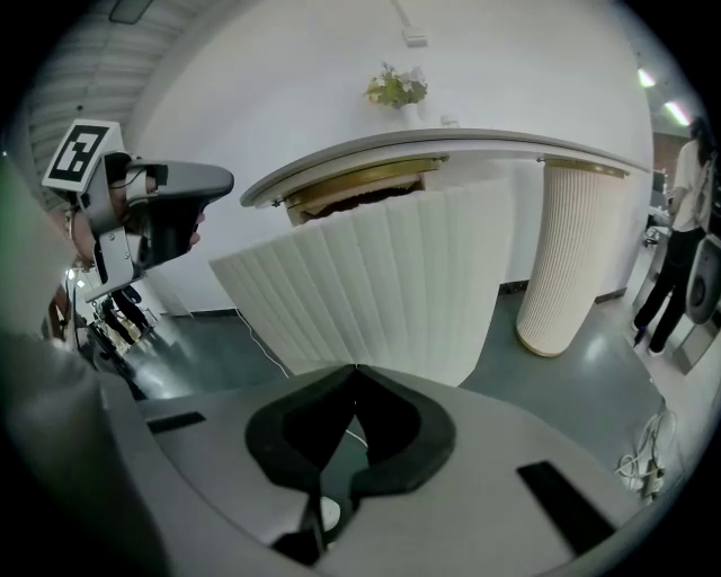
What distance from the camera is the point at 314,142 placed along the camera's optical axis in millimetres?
624

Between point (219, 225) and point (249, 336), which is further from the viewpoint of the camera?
point (249, 336)

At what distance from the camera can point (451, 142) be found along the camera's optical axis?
0.172 m

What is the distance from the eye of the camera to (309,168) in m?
0.183

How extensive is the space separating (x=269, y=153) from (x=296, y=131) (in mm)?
181

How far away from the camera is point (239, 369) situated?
3.076 ft

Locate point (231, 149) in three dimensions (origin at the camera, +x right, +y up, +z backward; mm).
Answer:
(-710, 748, -656)

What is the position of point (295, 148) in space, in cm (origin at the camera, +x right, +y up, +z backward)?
(-30.1, 63.9, -64.5)

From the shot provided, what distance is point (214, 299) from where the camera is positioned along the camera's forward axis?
142.0cm

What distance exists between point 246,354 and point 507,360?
154.5 centimetres

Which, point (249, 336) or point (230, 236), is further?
point (249, 336)

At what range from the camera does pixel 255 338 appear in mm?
1135

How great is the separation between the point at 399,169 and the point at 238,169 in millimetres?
994

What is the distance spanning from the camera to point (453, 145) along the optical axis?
0.578 ft

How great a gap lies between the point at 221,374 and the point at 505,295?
1938 mm

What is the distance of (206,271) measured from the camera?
3.989 ft

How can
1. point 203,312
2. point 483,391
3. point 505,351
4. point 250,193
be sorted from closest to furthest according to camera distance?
1. point 250,193
2. point 483,391
3. point 505,351
4. point 203,312

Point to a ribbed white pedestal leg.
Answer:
[569,254]
